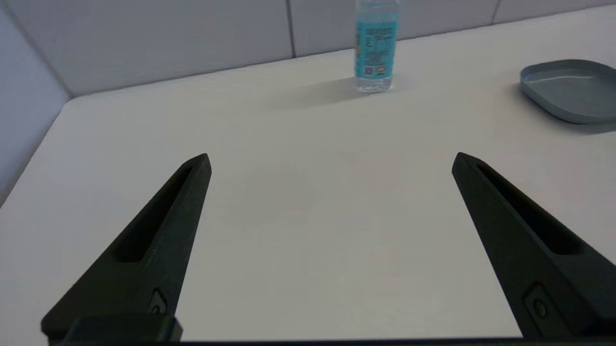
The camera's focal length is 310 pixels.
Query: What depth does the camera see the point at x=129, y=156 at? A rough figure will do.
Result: 42 cm
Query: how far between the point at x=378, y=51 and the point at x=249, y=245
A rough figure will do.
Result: 31 cm
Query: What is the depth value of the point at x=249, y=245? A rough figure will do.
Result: 31 cm
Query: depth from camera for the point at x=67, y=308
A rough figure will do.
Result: 6 cm
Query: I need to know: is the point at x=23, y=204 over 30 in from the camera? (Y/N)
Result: N
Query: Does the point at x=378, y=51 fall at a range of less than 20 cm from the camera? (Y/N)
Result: N
